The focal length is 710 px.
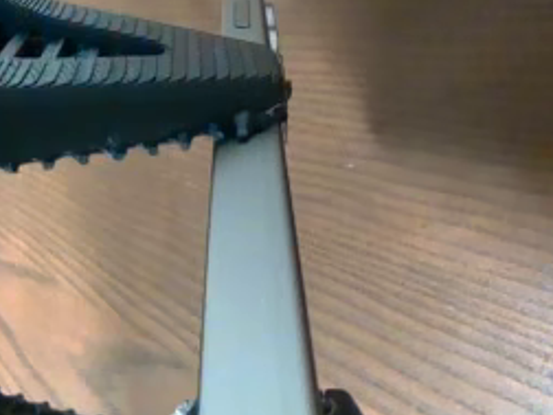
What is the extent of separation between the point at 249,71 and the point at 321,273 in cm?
16.6

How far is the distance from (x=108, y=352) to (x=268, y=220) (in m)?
0.31

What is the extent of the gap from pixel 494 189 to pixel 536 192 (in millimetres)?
12

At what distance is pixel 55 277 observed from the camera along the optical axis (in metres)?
0.42

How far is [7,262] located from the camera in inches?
19.07

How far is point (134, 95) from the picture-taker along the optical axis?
7.9 centimetres

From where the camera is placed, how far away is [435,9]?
209 mm

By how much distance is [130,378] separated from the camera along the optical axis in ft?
1.15

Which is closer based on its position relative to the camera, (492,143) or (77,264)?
(492,143)

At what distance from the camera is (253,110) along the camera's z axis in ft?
0.28

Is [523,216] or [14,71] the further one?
[523,216]

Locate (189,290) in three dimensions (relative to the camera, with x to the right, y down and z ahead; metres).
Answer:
(-0.038, 0.036, 0.310)

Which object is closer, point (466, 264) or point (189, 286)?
point (466, 264)

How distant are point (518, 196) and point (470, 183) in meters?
0.01

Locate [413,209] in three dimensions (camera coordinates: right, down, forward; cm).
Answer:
(4.1, 0.1, 21.6)

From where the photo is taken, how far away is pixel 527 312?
0.19 m

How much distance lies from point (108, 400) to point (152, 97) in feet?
1.05

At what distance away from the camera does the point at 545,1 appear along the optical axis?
0.600 feet

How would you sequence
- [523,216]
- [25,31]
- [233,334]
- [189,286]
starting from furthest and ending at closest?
[189,286] > [523,216] > [25,31] > [233,334]

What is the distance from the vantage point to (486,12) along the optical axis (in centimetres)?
19.6

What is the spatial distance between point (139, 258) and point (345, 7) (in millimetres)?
167

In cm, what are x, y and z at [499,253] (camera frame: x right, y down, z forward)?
(6.0, 1.2, 19.3)

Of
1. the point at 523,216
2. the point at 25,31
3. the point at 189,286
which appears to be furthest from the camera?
the point at 189,286
